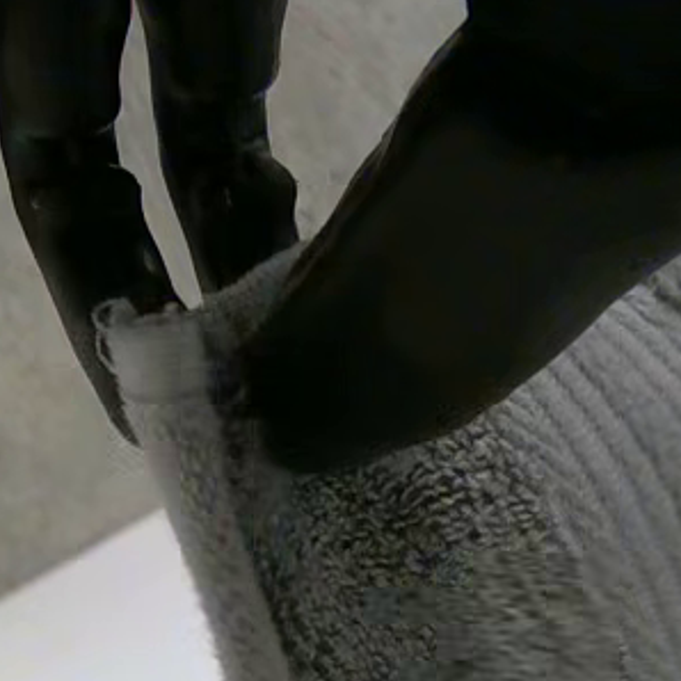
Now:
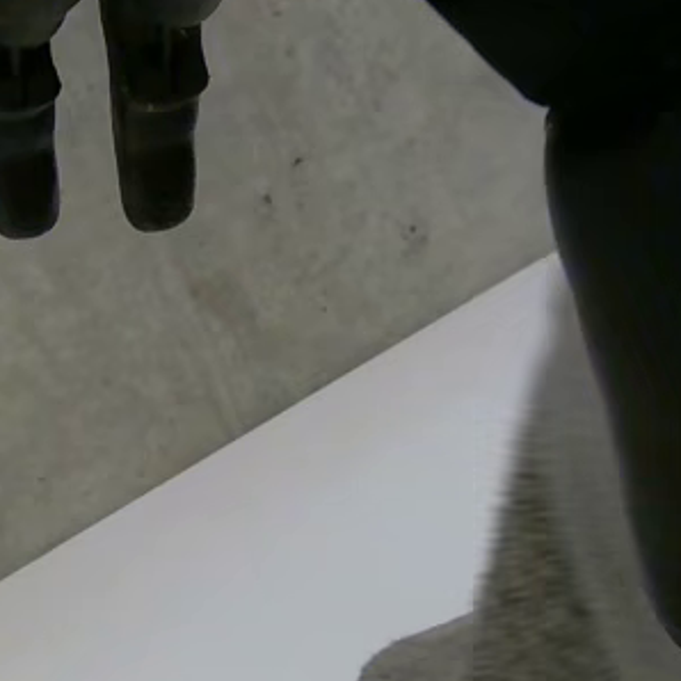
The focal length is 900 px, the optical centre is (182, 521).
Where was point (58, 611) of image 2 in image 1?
[106, 609]
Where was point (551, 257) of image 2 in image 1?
hidden
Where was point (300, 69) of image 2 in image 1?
[347, 90]
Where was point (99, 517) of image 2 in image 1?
[138, 517]
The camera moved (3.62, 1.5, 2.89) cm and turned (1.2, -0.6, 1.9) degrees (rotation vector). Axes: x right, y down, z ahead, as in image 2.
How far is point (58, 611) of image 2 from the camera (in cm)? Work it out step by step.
In image 1: (106, 609)
Lens distortion: small
Without the rotation = (106, 609) rotated by (-1.2, 0.6, -1.9) degrees = (119, 630)
Parallax in x = 119 − 58 = 61 px
Pixels from centre = 119 − 182 = -63 px
Depth = (focal length × move right − pixels from centre × move ahead) / parallax = (900 × 3.62 − (-63) × 2.89) / 61 = (3258 − (-182.07)) / 61 = 3440.07 / 61 = 56.4 cm
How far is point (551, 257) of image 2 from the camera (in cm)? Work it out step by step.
In image 1: hidden, so can't triangulate
Estimated depth ≈ 77.9 cm
